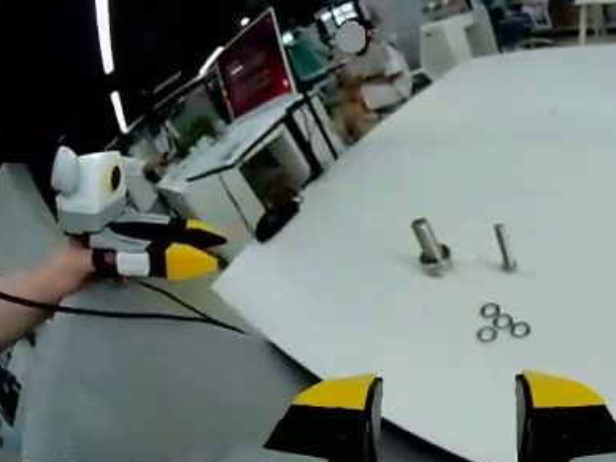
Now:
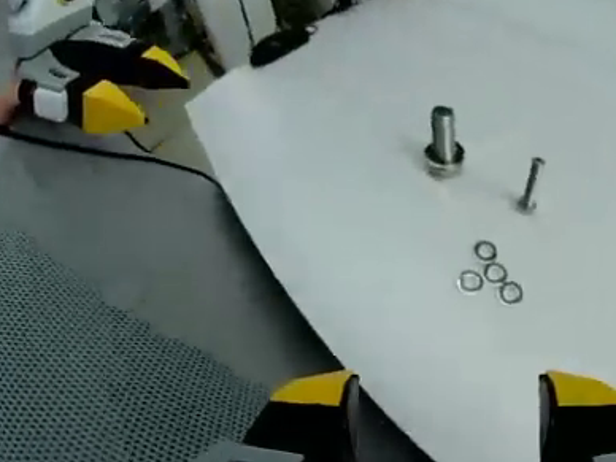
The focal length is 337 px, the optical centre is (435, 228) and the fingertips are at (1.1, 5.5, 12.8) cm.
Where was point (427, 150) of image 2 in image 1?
[422, 257]
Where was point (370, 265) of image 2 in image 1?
[405, 351]
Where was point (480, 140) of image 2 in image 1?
[455, 231]
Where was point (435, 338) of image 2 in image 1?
[474, 383]
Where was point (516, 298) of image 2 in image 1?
[525, 332]
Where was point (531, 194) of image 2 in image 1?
[507, 255]
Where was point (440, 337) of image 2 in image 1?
[477, 381]
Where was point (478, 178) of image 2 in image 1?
[465, 262]
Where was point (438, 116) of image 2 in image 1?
[417, 227]
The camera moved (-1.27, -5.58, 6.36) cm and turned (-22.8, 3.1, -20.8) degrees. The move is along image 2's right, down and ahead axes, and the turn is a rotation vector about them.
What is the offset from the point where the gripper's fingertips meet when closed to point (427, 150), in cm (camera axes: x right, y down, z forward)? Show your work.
Match in image 1: (422, 257)
Lens distortion: small
Corrected for the turn = (422, 257) rotated by (22.8, -3.1, 20.8) degrees = (418, 112)
Disparity in y = 112 − 150 = -38 px
Pixels from centre = 112 − 228 = -116 px
Depth = (focal length × move down − pixels from centre × move ahead) ÷ disparity = (337 × (-5.58) − (-116) × 6.36) ÷ (-38) = (-1880.46 − (-737.76)) ÷ (-38) = -1142.7 ÷ (-38) = 30.1 cm
Right of the camera ≈ -0.7 cm
Down from the camera ≈ -7.2 cm
Offset = (right, down, depth) − fingertips = (-0.7, -7.2, 30.1) − (1.1, 5.5, 12.8) = (-1.8, -12.7, 17.3) cm
Between the fingers? no
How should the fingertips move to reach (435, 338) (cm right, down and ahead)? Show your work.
Match in image 1: (474, 383)
Lens distortion: too large to triangulate
Depth by eye ≈ 22.9 cm
Right of the camera ≈ 0.0 cm
Down from the camera ≈ 7.8 cm
Offset = (right, down, depth) − fingertips = (0.0, 7.8, 22.9) − (1.1, 5.5, 12.8) = (-1.1, 2.3, 10.1) cm
Between the fingers? no
